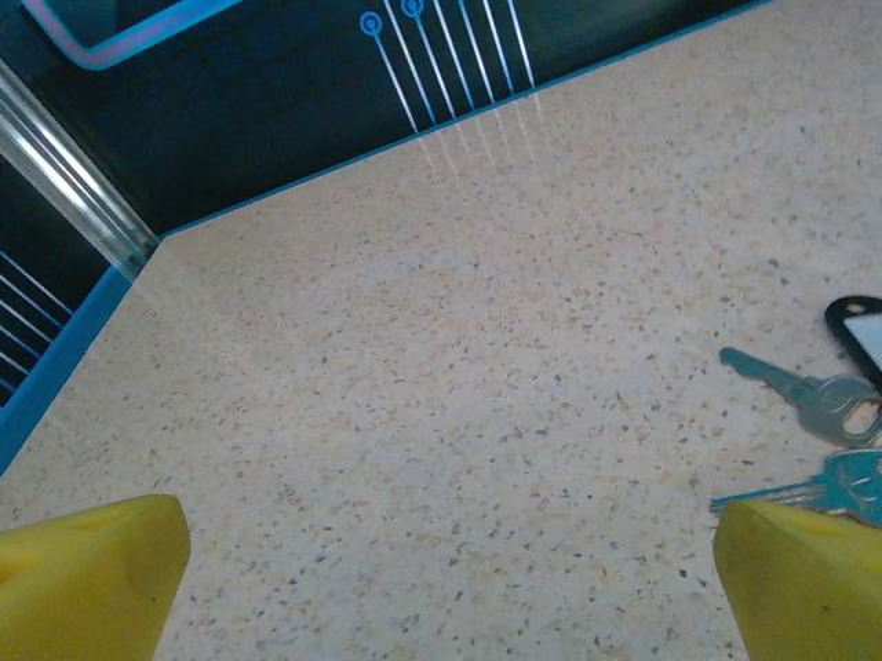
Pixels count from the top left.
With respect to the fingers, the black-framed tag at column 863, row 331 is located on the right.
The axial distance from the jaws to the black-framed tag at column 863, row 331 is nine centimetres.
